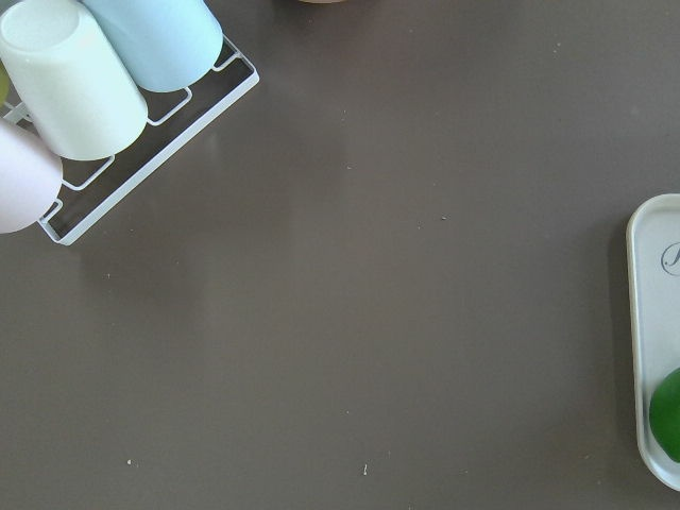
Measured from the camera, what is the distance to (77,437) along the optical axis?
39.9cm

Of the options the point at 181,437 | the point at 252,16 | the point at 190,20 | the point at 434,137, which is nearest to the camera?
the point at 190,20

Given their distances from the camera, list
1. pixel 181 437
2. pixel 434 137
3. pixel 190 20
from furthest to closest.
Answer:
pixel 434 137 → pixel 181 437 → pixel 190 20

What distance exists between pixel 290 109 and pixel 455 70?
0.147 meters

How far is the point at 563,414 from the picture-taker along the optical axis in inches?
14.72

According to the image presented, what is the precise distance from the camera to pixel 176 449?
0.391 meters

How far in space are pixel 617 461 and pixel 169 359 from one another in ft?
1.163

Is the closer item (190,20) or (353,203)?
(190,20)

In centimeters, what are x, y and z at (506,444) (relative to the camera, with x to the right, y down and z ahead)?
(12.5, 14.1, 37.3)

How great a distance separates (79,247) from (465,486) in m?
0.372

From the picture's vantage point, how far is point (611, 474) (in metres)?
0.364

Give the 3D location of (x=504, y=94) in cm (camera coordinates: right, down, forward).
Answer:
(14.0, -14.0, 42.1)

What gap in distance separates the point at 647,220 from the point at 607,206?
0.031 meters

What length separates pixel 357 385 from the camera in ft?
1.277

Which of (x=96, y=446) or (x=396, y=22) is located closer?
(x=96, y=446)

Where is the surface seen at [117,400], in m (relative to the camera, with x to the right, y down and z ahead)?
(-0.181, 0.116, 0.402)

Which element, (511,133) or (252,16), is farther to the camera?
(252,16)

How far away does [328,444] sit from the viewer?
383 millimetres

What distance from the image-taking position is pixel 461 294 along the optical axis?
39.5 cm

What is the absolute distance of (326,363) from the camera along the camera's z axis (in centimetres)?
39.4

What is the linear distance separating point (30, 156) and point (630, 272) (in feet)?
1.445

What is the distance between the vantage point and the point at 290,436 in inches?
15.21

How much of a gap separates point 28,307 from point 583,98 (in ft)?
1.653
